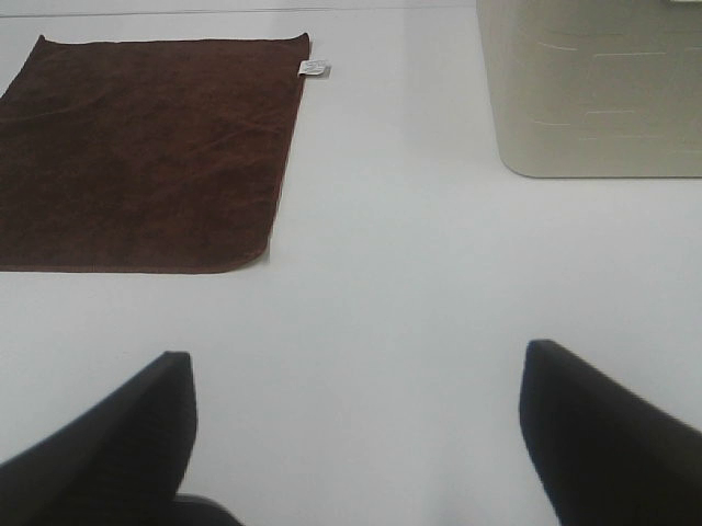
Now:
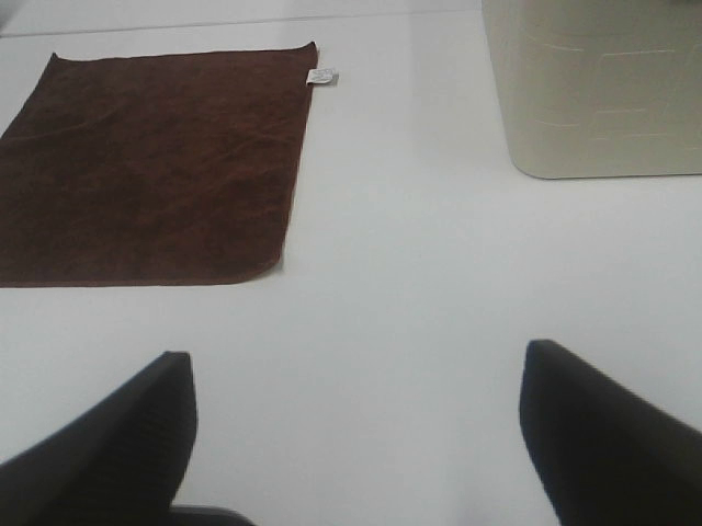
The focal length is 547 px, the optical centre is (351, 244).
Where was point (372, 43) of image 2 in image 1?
[365, 36]
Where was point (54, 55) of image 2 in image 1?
[41, 37]
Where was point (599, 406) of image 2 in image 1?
on the gripper
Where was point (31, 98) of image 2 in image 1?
[16, 79]
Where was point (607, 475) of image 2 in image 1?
on the gripper
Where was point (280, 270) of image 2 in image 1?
[266, 260]
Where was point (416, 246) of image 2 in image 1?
[403, 240]
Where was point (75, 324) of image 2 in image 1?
[54, 310]
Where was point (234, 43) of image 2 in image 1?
[226, 31]
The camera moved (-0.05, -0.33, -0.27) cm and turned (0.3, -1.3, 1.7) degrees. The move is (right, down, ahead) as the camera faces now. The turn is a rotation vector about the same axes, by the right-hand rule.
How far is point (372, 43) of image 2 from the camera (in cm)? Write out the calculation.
In image 1: (365, 36)
Lens distortion: small
Without the rotation = (365, 36) rotated by (-0.3, 1.3, -1.7) degrees = (371, 39)
Shift in y = 39 − 43 = -4 px, too small to triangulate
Depth ≈ 61.8 cm
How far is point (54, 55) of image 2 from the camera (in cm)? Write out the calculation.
In image 1: (41, 37)
Lens distortion: small
Without the rotation = (41, 37) rotated by (-0.3, 1.3, -1.7) degrees = (52, 52)
Shift in y = 52 − 55 = -3 px, too small to triangulate
Depth ≈ 63.7 cm
